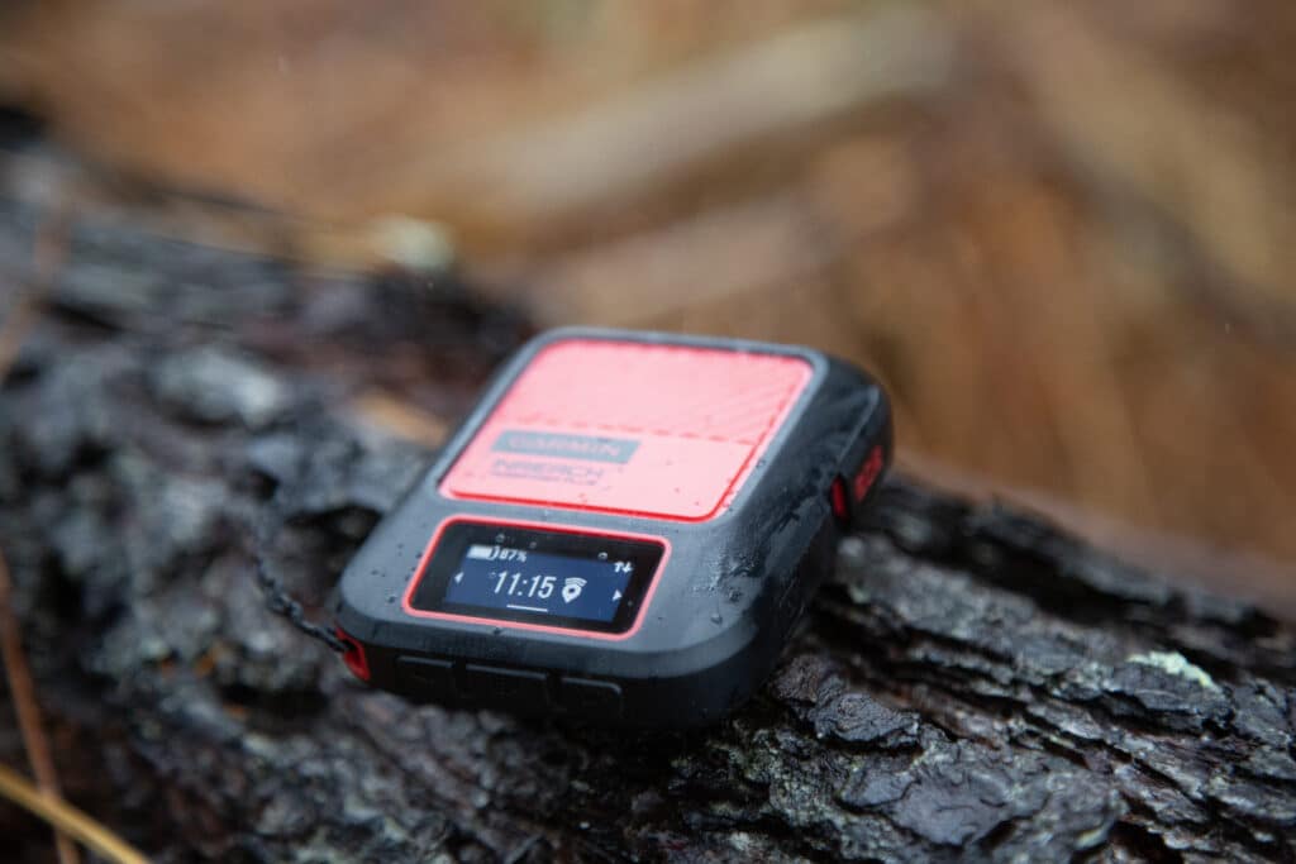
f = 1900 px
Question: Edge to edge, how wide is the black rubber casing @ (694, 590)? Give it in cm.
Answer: 6.1

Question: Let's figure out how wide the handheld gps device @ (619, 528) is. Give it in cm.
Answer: 6.3

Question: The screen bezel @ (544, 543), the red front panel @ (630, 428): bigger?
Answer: red front panel

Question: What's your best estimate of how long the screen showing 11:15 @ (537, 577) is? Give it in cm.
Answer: 3.4

